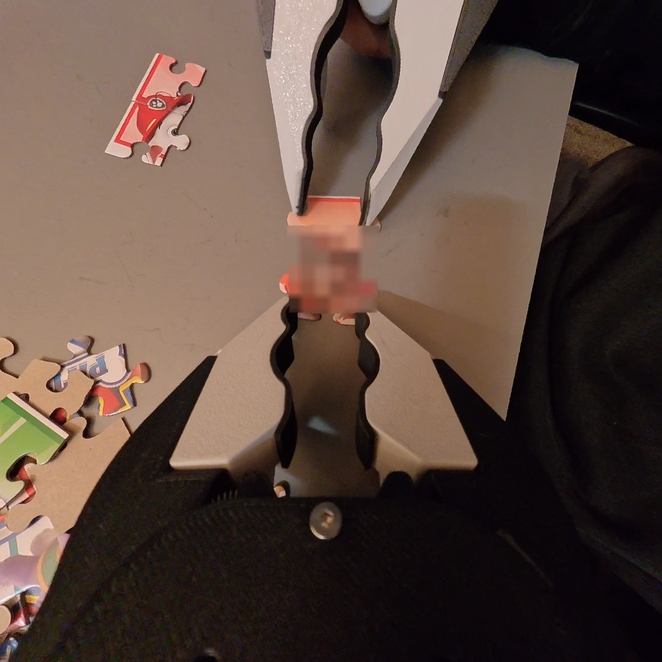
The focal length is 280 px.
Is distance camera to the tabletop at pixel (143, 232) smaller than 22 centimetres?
yes

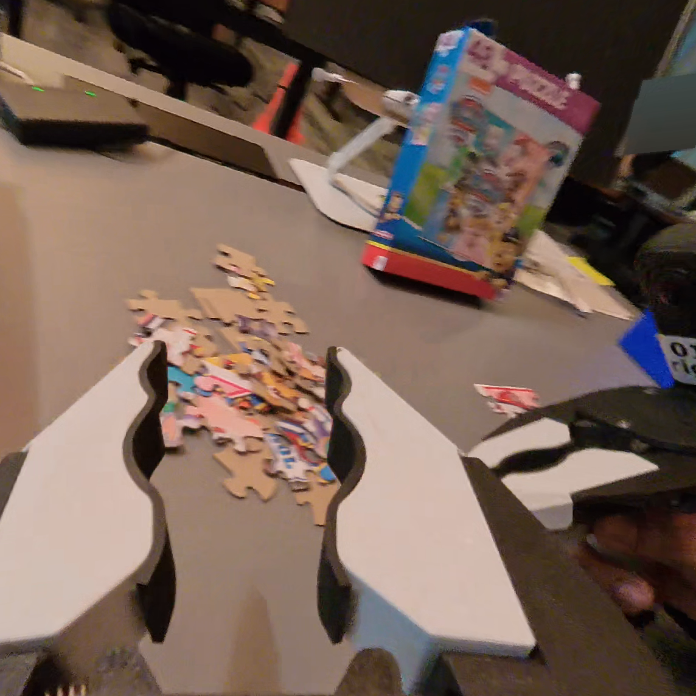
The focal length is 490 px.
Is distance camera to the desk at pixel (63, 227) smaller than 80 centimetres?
yes

